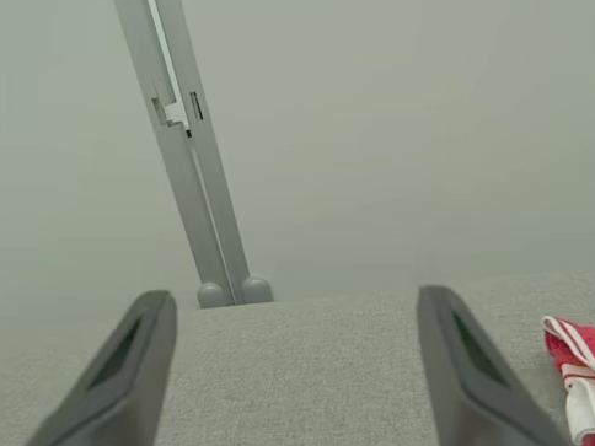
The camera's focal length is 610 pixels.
Taking depth into account, the spot at (x=519, y=14) and the spot at (x=424, y=73) are 11.7 centimetres apart.
When the spot at (x=97, y=425) and the spot at (x=60, y=97) are compared by distance to the camera, the closer is the spot at (x=97, y=425).
The range from the camera to the spot at (x=519, y=14) is 69.3 centimetres.
Weighing the spot at (x=157, y=54) against the spot at (x=74, y=338) for camera distance, the nearer is the spot at (x=74, y=338).
The camera sees the spot at (x=424, y=73) at a depth of 72.7 centimetres.
Along the camera's viewing axis, the spot at (x=250, y=358) is 41.5 centimetres out.
